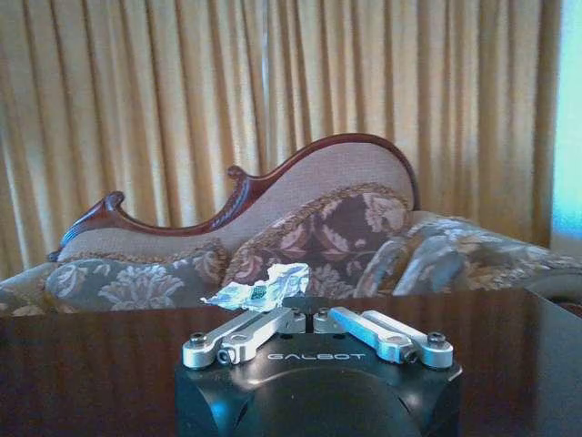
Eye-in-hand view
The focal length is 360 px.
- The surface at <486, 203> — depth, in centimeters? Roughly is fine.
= 215
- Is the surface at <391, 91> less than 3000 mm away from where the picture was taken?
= Yes
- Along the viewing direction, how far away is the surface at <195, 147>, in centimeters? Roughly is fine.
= 210
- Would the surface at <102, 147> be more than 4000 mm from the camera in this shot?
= No
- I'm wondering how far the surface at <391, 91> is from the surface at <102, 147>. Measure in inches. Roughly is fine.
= 68
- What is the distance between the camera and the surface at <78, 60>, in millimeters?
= 2012
